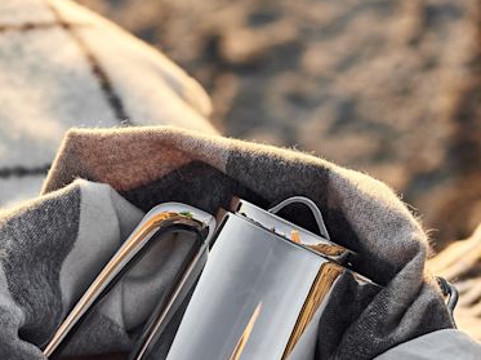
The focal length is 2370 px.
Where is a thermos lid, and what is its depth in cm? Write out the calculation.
Location: (293, 229)
Edges: (235, 199), (353, 254)
Size in pixels = √((353 - 235)² + (254 - 199)²) = 130 px
Real size ≈ 7.3 cm
Depth = focal length × real size / size in pixels = 2370 × 7.3 / 130 = 133.1 cm
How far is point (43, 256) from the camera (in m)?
1.36
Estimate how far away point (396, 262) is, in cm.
133.2
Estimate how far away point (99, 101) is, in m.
1.84
